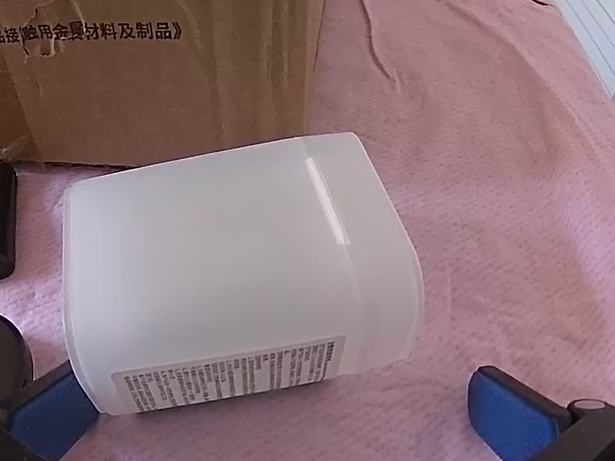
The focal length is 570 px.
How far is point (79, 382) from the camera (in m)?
0.123
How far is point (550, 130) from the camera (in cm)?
22.4
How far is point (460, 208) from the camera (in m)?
0.197
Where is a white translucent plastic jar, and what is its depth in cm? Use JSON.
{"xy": [230, 262], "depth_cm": 12.7}
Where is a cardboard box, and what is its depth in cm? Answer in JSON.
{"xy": [92, 71], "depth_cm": 16.6}
